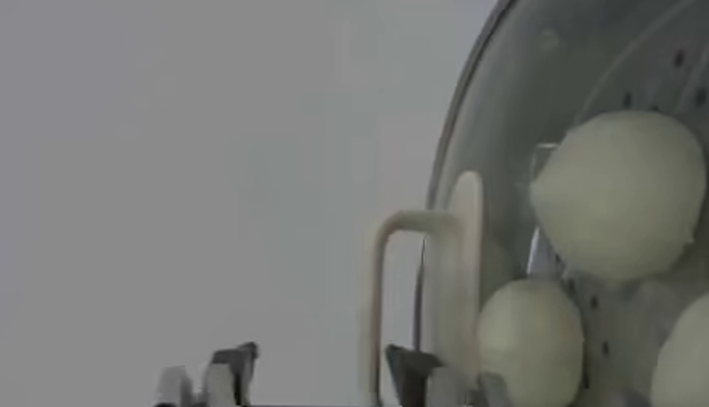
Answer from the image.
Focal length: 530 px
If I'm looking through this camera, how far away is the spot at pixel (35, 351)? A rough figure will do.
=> Approx. 0.49 m
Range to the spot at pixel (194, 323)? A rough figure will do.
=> Approx. 0.51 m
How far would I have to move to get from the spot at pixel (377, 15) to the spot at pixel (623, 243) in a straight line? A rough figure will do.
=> Approx. 0.39 m
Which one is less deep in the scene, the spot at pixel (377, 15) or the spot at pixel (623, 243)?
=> The spot at pixel (623, 243)
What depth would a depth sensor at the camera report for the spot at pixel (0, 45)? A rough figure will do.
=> Approx. 0.50 m
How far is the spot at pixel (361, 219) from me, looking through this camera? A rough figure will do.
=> Approx. 0.54 m
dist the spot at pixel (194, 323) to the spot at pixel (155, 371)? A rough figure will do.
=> Approx. 0.06 m
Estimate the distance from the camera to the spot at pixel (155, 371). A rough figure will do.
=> Approx. 0.50 m
